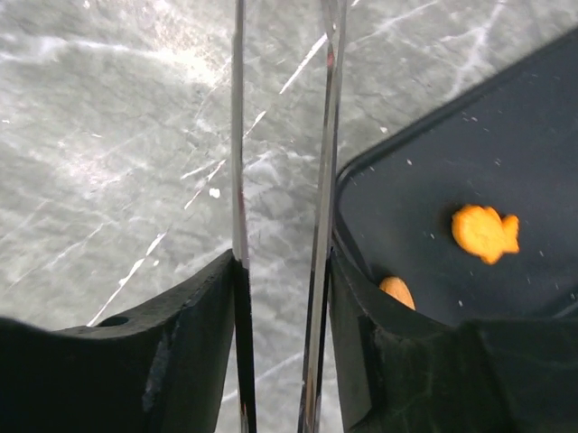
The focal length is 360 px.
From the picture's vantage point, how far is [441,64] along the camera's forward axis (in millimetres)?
240

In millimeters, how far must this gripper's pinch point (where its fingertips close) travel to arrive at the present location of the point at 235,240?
98

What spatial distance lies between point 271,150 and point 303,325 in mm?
131

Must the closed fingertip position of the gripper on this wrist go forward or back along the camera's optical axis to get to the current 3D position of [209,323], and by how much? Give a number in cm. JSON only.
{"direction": "back", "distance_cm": 5.0}

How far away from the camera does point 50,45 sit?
195mm

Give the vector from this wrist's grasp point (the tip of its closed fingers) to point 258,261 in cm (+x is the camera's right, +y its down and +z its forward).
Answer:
(-2.0, 1.4, 9.9)

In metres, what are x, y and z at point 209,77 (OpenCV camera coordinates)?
(-0.052, -0.083, 0.214)

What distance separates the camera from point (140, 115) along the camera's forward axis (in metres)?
0.21

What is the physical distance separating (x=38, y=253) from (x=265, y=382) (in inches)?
7.11

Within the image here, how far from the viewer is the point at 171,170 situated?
0.22m

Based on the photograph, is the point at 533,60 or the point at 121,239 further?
the point at 533,60

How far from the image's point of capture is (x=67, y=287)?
227mm

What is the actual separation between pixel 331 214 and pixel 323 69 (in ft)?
0.31

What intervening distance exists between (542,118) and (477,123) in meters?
0.06

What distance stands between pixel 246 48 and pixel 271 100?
3.4 centimetres

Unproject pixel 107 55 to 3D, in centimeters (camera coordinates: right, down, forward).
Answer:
(-10.8, -9.1, 20.1)

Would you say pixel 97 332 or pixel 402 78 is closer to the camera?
pixel 97 332

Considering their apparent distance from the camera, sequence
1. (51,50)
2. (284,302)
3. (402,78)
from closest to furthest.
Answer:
(51,50)
(402,78)
(284,302)

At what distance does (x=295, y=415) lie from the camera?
28.5 cm

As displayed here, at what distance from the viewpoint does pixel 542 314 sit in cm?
30.9

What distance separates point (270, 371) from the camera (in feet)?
0.89

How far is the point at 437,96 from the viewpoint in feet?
0.80

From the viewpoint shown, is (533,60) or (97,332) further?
(533,60)

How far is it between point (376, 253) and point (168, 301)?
19.5 centimetres

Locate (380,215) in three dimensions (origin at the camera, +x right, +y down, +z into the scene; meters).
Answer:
(0.061, 0.000, 0.257)

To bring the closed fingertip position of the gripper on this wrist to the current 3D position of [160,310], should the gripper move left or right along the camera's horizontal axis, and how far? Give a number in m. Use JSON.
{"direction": "left", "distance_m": 0.027}

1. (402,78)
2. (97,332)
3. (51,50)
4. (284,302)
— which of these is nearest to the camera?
(97,332)
